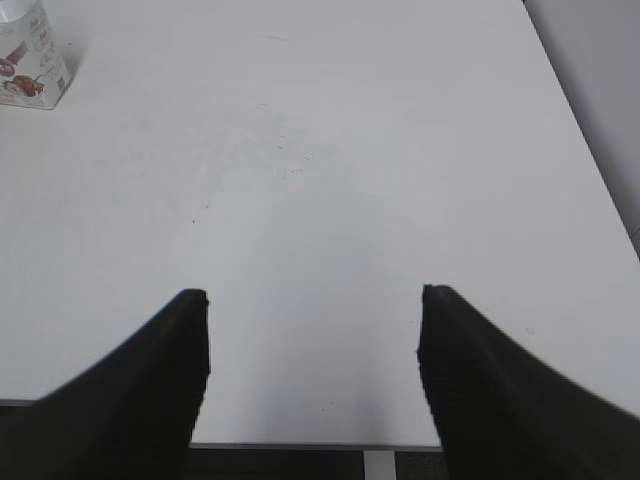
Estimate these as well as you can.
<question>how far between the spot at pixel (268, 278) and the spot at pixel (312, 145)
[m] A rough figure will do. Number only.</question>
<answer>0.16</answer>
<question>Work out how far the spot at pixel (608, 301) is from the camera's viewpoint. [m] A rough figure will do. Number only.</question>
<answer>0.41</answer>
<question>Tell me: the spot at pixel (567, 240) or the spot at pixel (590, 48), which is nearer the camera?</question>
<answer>spot at pixel (567, 240)</answer>
